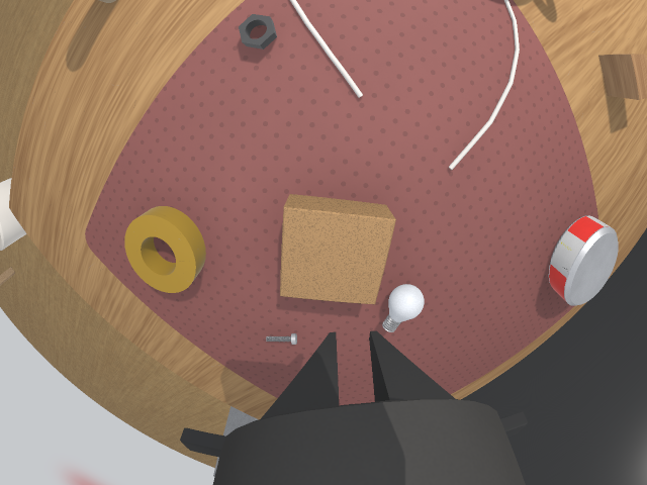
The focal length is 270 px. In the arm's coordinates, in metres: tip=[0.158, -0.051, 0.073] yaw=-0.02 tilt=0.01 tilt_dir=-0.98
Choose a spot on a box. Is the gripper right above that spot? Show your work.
Box: at (334, 249)
Where the gripper would land: (346, 275)
Offset right in the picture ~ -0.007 m
Offset up in the picture ~ 0.018 m
Picture right, in the arm's axes = (cos(yaw), sin(yaw)) = (cos(-0.02), sin(-0.02)) = (1.000, -0.020)
Picture up, in the arm's axes = (-sin(yaw), cos(yaw)) = (0.020, 1.000)
Move = offset right * picture right + offset up * picture up = -0.007 * (1.000, -0.020) + 0.018 * (0.020, 1.000) = (-0.007, 0.018) m
Target = tip + move = (0.158, -0.051) + (-0.007, 0.018) = (0.151, -0.033) m
Length of the move = sqrt((-0.007)**2 + 0.018**2) = 0.019 m
Lined up (within 0.02 m)? 0.019 < 0.02, so yes
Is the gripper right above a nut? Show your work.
Nut: at (254, 23)
Where the gripper would land: (346, 275)
Offset right in the picture ~ -0.050 m
Offset up in the picture ~ 0.154 m
Picture right, in the arm's axes = (cos(yaw), sin(yaw)) = (cos(-0.02), sin(-0.02)) = (1.000, -0.020)
Picture up, in the arm's axes = (-sin(yaw), cos(yaw)) = (0.020, 1.000)
Move = offset right * picture right + offset up * picture up = -0.050 * (1.000, -0.020) + 0.154 * (0.020, 1.000) = (-0.047, 0.155) m
Target = tip + move = (0.158, -0.051) + (-0.047, 0.155) = (0.111, 0.104) m
Length of the move = sqrt((-0.047)**2 + 0.155**2) = 0.162 m
Lined up (within 0.02 m)? 0.162 >= 0.02, so no
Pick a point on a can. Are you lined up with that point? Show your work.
Can: at (583, 260)
Where the gripper would land: (346, 275)
Offset right in the picture ~ 0.205 m
Offset up in the picture ~ 0.004 m
Picture right, in the arm's axes = (cos(yaw), sin(yaw)) = (cos(-0.02), sin(-0.02)) = (1.000, -0.020)
Picture up, in the arm's axes = (-sin(yaw), cos(yaw)) = (0.020, 1.000)
Move = offset right * picture right + offset up * picture up = 0.205 * (1.000, -0.020) + 0.004 * (0.020, 1.000) = (0.205, 0.000) m
Target = tip + move = (0.158, -0.051) + (0.205, 0.000) = (0.363, -0.051) m
Length of the move = sqrt(0.205**2 + 0.000**2) = 0.205 m
Lined up (within 0.02 m)? 0.205 >= 0.02, so no
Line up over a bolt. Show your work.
Bolt: at (289, 338)
Where the gripper would land: (346, 275)
Offset right in the picture ~ -0.044 m
Offset up in the picture ~ -0.079 m
Picture right, in the arm's axes = (cos(yaw), sin(yaw)) = (cos(-0.02), sin(-0.02)) = (1.000, -0.020)
Picture up, in the arm's axes = (-sin(yaw), cos(yaw)) = (0.020, 1.000)
Move = offset right * picture right + offset up * picture up = -0.044 * (1.000, -0.020) + (-0.079) * (0.020, 1.000) = (-0.046, -0.078) m
Target = tip + move = (0.158, -0.051) + (-0.046, -0.078) = (0.112, -0.129) m
Length of the move = sqrt((-0.046)**2 + (-0.078)**2) = 0.091 m
Already lined up (within 0.02 m)? 0.091 >= 0.02, so no
